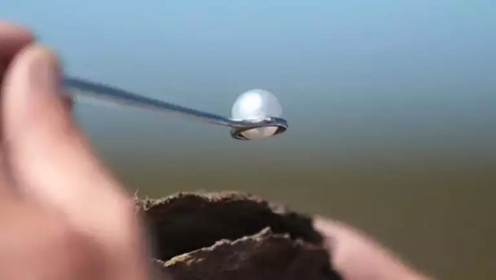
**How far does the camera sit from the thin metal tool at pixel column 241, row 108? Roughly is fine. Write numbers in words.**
twenty-three centimetres

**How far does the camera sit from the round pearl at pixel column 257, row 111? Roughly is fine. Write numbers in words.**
twenty-three centimetres

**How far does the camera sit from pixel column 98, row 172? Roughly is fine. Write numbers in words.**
fourteen centimetres

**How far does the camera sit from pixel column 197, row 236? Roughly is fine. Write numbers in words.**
twenty-one centimetres

